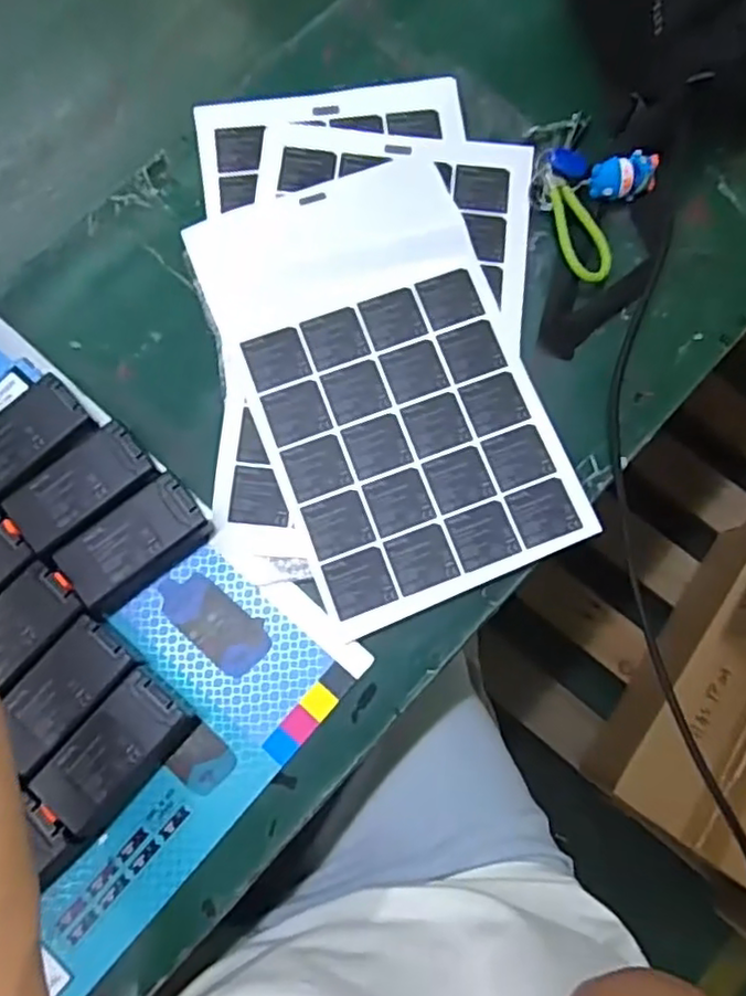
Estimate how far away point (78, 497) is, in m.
0.440
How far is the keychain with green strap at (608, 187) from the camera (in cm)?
49.7
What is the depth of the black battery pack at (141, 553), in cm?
44.4
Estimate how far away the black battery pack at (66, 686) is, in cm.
42.2
